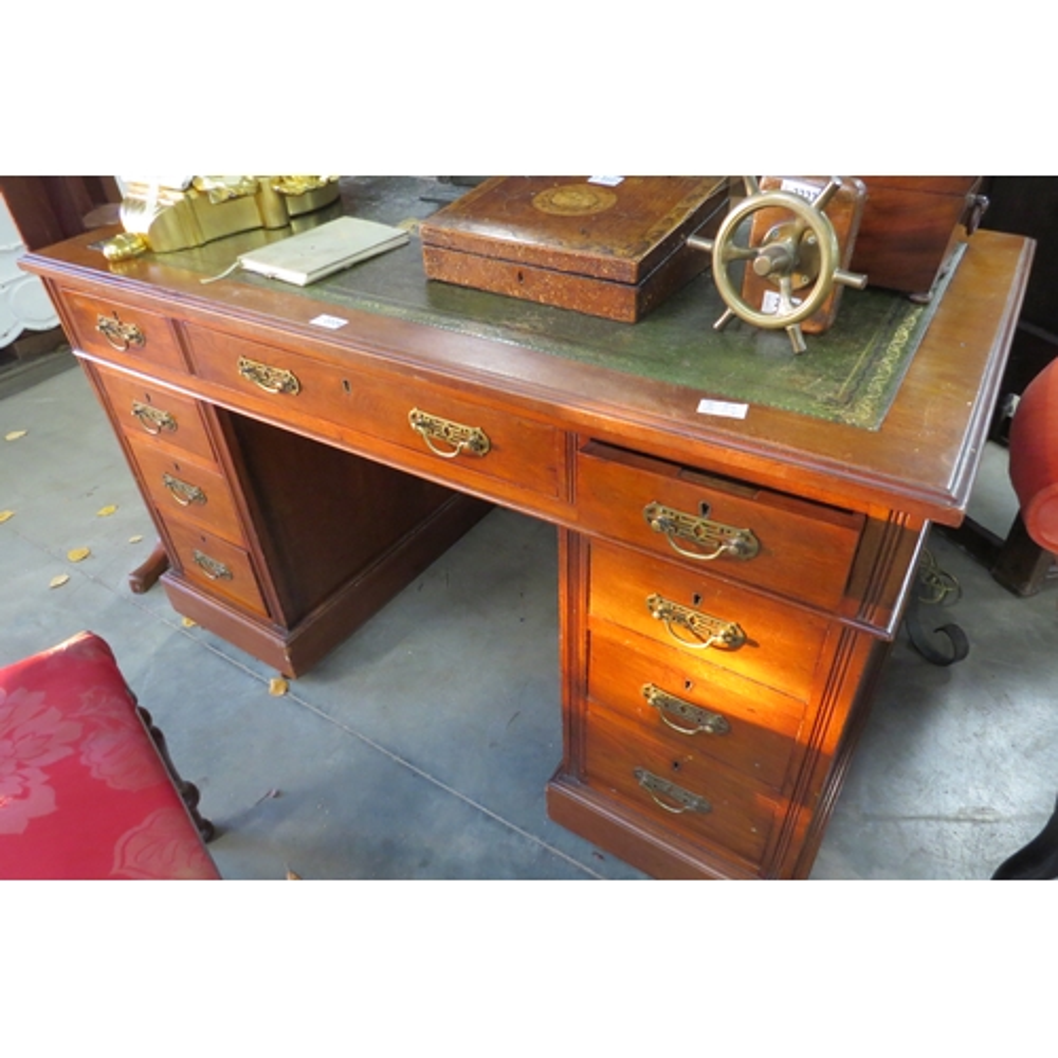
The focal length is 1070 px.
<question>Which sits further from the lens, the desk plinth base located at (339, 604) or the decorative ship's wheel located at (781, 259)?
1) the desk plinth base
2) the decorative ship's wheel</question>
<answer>1</answer>
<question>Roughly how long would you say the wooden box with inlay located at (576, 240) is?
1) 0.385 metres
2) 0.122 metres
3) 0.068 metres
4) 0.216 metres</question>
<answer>1</answer>
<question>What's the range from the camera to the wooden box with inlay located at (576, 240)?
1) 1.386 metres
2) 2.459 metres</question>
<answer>1</answer>
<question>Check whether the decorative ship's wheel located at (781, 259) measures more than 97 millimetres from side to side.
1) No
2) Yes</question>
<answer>2</answer>
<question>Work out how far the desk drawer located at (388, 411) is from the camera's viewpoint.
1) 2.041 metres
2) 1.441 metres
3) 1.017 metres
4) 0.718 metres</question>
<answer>2</answer>
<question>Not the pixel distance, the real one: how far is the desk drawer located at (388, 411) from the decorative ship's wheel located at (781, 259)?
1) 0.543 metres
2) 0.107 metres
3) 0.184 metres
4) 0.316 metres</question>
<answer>1</answer>
